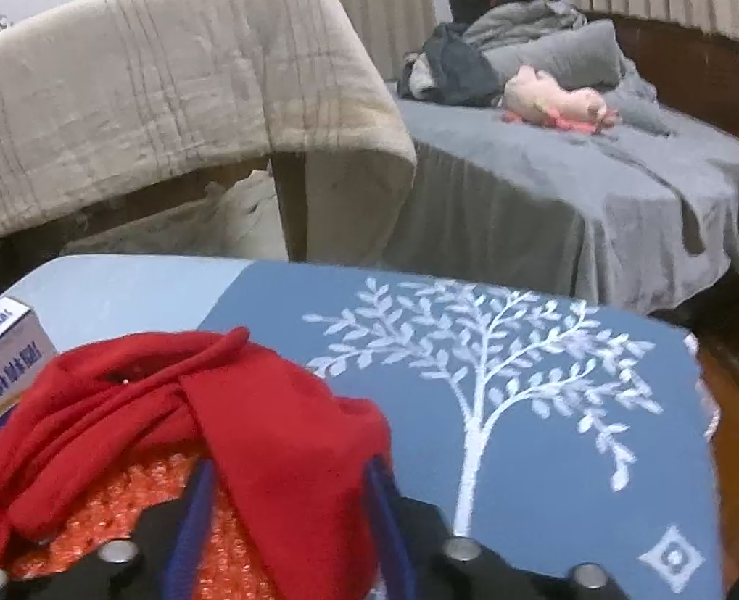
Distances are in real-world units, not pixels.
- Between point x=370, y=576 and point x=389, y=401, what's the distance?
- About 100 millimeters
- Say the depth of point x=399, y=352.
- About 241 millimeters
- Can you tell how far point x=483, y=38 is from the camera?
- About 1459 millimeters
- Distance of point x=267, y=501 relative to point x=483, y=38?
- About 1783 millimeters
